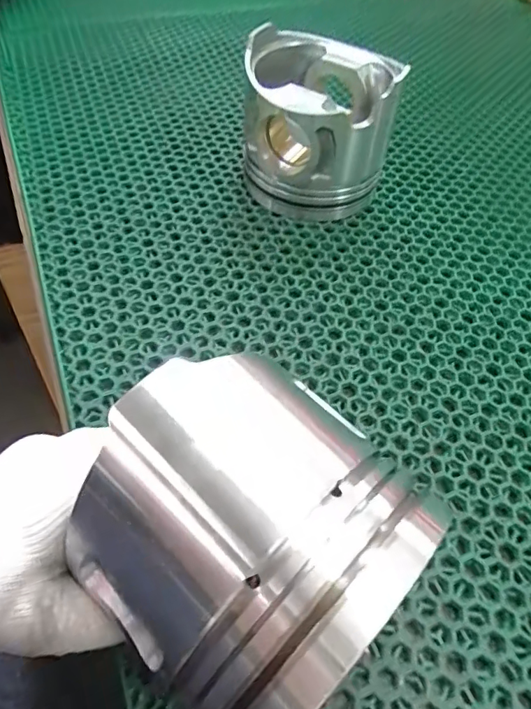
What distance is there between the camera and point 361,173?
35.9 centimetres

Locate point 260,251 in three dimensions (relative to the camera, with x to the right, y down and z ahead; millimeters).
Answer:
(-3, -77, 359)

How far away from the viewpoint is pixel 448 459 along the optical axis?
0.890 ft

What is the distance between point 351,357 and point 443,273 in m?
0.108

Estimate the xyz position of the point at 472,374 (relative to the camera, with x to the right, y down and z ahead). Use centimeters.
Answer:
(13.1, 1.3, 30.5)

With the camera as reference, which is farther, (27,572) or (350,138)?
(350,138)

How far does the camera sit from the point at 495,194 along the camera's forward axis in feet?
1.660

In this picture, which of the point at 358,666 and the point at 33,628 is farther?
the point at 358,666

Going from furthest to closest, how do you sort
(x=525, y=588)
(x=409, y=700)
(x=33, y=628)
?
1. (x=525, y=588)
2. (x=409, y=700)
3. (x=33, y=628)

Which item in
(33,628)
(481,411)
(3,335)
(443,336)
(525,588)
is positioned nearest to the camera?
(33,628)

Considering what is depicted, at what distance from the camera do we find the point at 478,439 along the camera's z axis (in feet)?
0.917

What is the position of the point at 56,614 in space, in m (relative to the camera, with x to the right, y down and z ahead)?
(-0.069, 0.087, 0.161)

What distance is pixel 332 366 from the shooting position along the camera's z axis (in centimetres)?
30.4

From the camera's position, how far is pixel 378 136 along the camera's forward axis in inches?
13.35

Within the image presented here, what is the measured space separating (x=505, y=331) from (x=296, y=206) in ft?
0.582

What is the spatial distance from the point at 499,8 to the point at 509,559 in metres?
0.733

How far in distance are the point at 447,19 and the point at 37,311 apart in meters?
0.768

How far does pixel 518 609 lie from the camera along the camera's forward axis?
0.229 m

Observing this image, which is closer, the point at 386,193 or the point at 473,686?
the point at 473,686

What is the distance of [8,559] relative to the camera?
162 mm

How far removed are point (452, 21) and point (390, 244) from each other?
1.586ft

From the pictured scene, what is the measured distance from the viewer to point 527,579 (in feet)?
0.776

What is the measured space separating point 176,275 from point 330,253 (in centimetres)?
11.5
